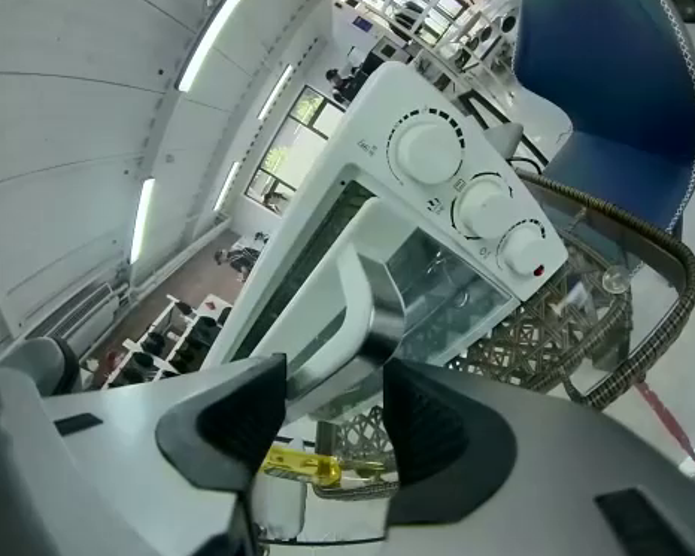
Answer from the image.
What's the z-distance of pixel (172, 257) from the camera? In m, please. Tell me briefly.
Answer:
Depth: 3.76 m.
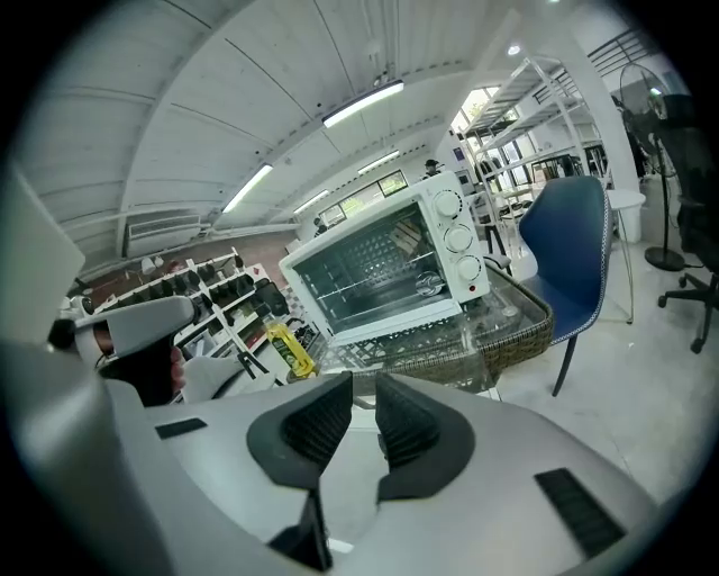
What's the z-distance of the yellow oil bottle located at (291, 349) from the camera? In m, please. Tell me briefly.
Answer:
Depth: 0.38 m.
